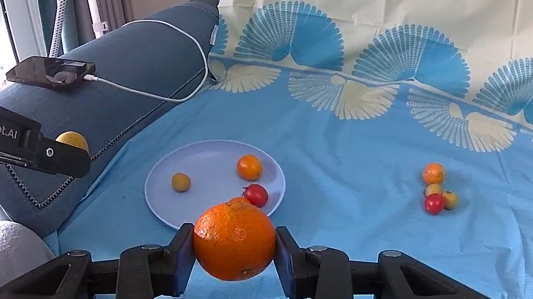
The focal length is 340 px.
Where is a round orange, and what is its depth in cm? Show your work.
Location: (234, 241)
Endpoints: (196, 256), (273, 226)
Span in the image = √((273 − 196)² + (256 − 226)²) = 83 px
Real span ≈ 3.0 cm
Distance = focal length × real span ÷ span in the image = 340 × 3.0 ÷ 83 = 12.3 cm
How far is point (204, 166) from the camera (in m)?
0.505
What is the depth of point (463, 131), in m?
0.548
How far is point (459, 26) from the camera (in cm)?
55.0
